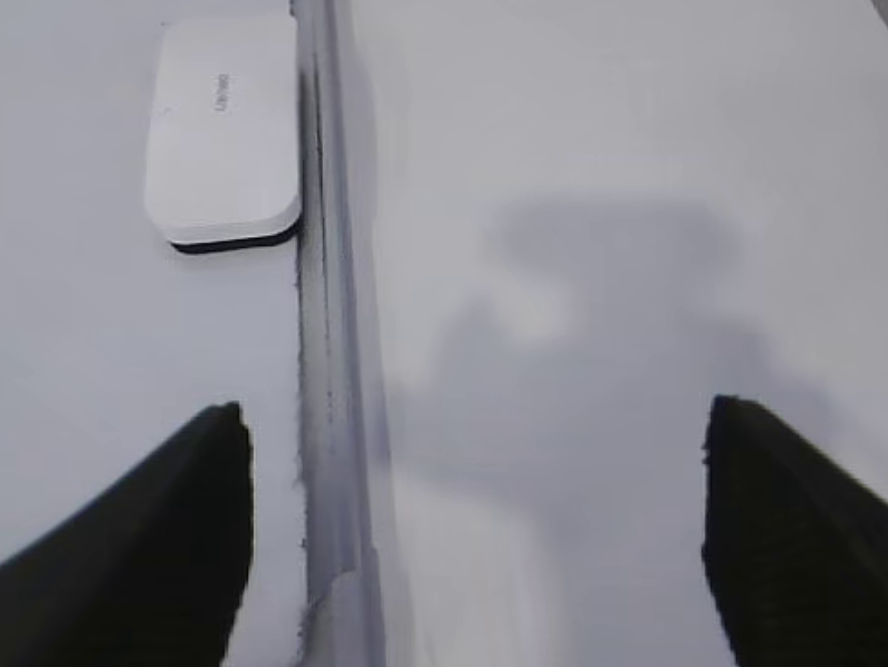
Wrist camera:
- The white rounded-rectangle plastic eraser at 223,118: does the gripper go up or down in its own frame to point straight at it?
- In gripper coordinates, pointing straight at the white rounded-rectangle plastic eraser at 223,118 requires the gripper to move down.
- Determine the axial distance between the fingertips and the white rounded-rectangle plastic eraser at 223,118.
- Only counting the approach direction, the white rounded-rectangle plastic eraser at 223,118 is forward of the fingertip plane by 27.4 centimetres.
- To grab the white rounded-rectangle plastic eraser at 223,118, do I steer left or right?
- To line up with the white rounded-rectangle plastic eraser at 223,118, the gripper must shift left.
